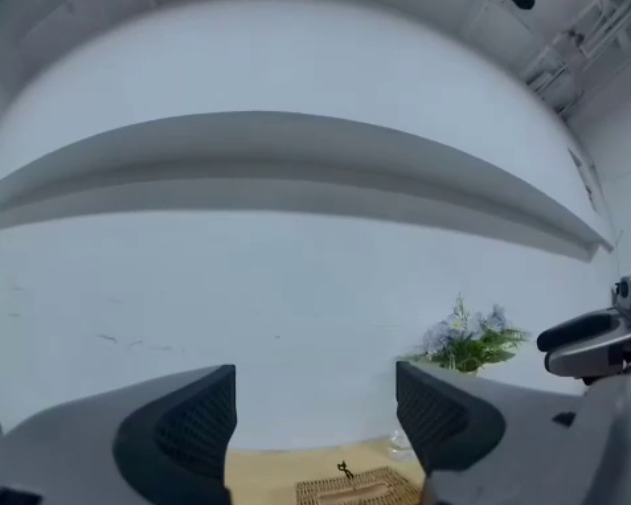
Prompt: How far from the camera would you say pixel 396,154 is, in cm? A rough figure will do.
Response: 47 centimetres

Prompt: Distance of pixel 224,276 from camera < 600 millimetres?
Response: yes

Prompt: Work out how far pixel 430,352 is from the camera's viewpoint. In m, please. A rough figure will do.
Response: 0.33 metres

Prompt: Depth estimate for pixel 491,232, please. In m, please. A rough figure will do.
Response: 0.57 metres

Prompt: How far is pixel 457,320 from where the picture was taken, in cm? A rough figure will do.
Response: 31 centimetres

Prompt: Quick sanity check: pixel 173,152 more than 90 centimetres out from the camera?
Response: no

